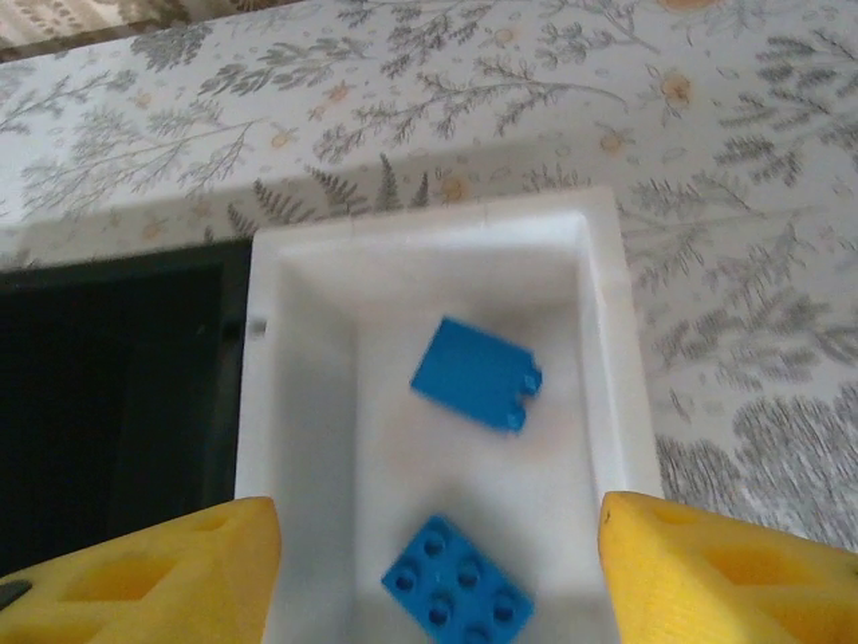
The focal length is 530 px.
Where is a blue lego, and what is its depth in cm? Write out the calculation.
Position in the image: (472, 372)
Endpoints: (426, 351), (524, 395)
Size in the image = sqrt((524 - 426)^2 + (395 - 351)^2) = 107 px
Actual size ≈ 4.0 cm
Distance from the camera = focal length * actual size / size in the image = 530 * 4.0 / 107 = 19.8 cm
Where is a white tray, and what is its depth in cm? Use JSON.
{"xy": [355, 456], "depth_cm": 22.4}
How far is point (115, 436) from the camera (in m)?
0.25
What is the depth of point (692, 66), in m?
0.25
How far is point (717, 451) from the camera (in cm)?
20.2
